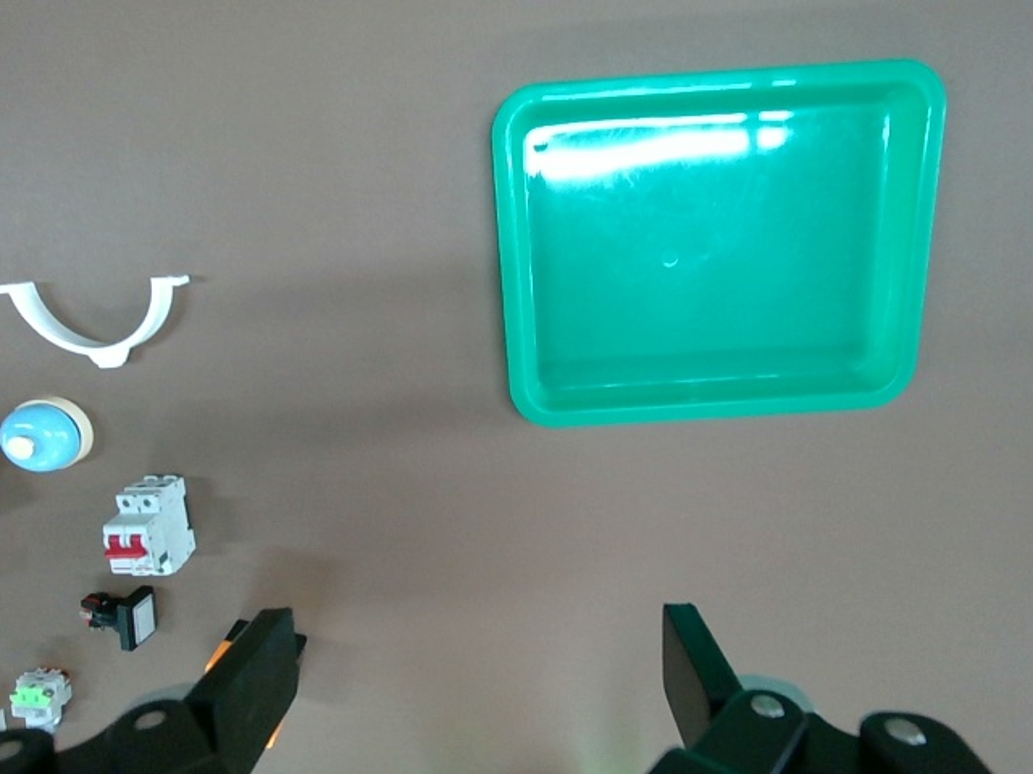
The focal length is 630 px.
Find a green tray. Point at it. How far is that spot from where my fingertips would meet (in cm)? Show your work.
Where the fingertips would meet: at (479, 616), depth ~ 16.4 cm
Green tray: at (715, 234), depth ~ 50.3 cm
Forward = object depth - fingertip depth = 50.3 - 16.4 = 33.9 cm
Right of the fingertips ~ 16.9 cm
Down from the fingertips ~ -18.5 cm
Straight-line distance = sqrt(forward**2 + right**2 + down**2) = sqrt(33.9**2 + 16.9**2 + (-18.5)**2) = 42.2 cm
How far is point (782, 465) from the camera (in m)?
0.560
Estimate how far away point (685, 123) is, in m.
0.479
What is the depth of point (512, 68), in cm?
46.8
